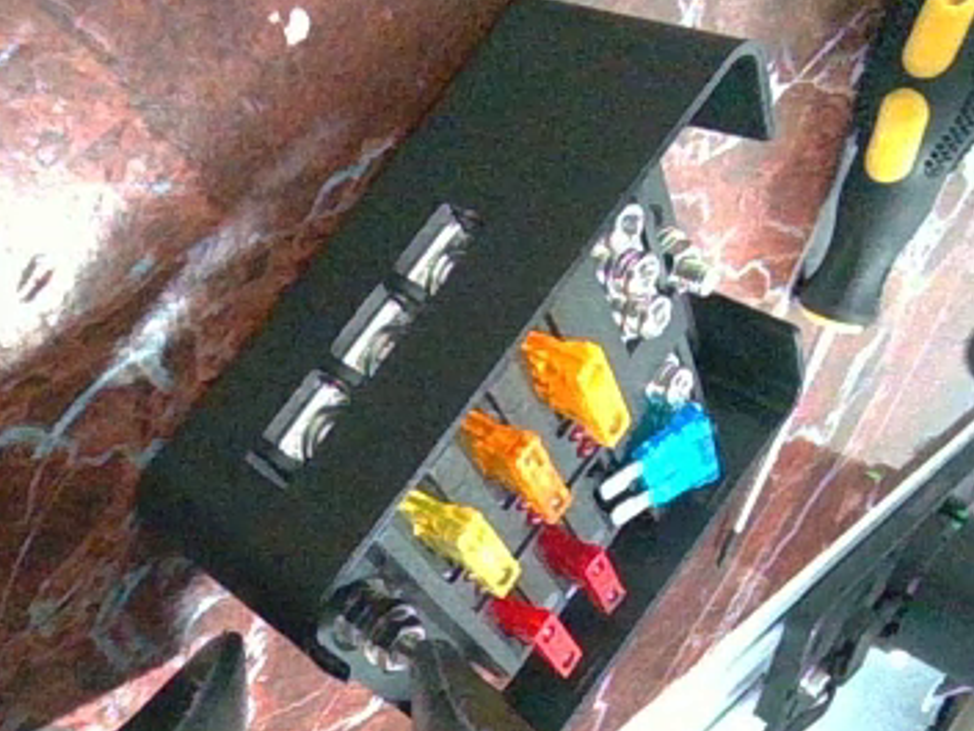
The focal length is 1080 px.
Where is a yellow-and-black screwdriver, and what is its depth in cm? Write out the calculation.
Location: (945, 59)
Edge pixels: (854, 114), (955, 165)
Size in the image = √((955 - 854)² + (165 - 114)²) = 113 px
True size ≈ 2.2 cm
Depth = focal length × true size / size in the image = 1080 × 2.2 / 113 = 21.0 cm
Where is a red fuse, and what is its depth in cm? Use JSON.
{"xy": [569, 555], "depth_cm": 16.2}
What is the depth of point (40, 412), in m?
0.118
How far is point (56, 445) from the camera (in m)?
0.121
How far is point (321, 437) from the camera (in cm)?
12.1
